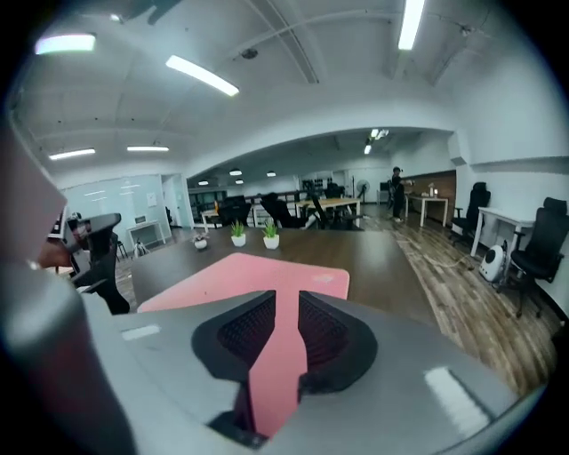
Operator: what depth is the spot at (239, 106) at
I need it in meters.
Robot: It's 2.64 m away.
Operator: How far off is the mat at (249, 270) from whoever took this picture, in meters?
Robot: About 0.40 m from the camera.
Operator: How far is the spot at (193, 194) from where the picture was taken, in meters?
Robot: Around 4.62 m.
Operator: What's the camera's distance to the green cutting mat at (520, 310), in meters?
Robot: This photo doesn't show any green cutting mat.
